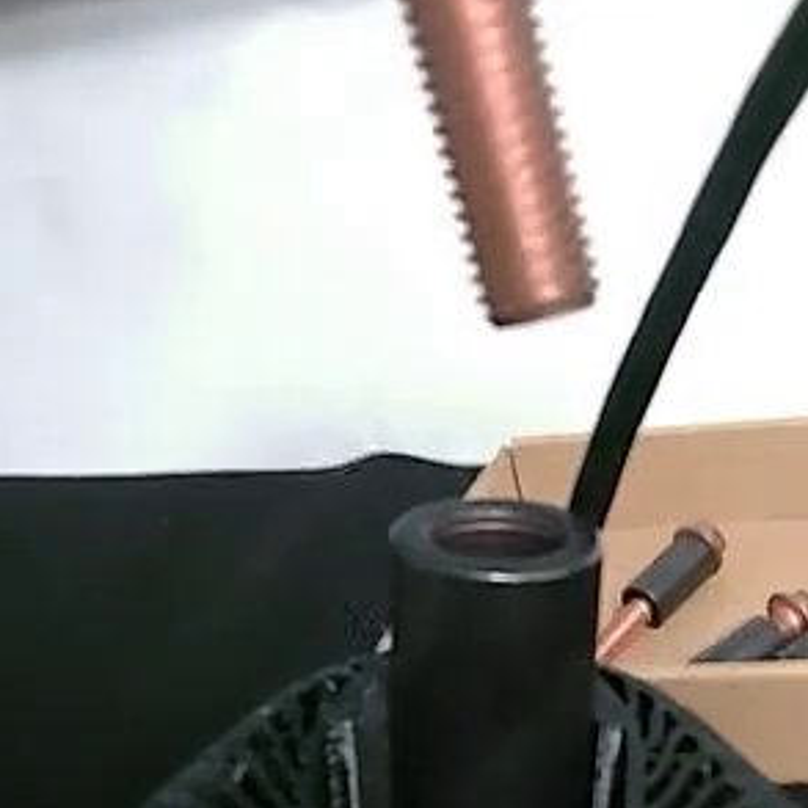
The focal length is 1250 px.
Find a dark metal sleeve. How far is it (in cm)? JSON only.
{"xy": [495, 574], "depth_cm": 10.5}
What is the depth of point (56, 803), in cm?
41.5
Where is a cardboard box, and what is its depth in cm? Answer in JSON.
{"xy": [806, 497], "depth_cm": 46.7}
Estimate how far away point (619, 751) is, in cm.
11.6
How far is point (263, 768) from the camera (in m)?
0.108
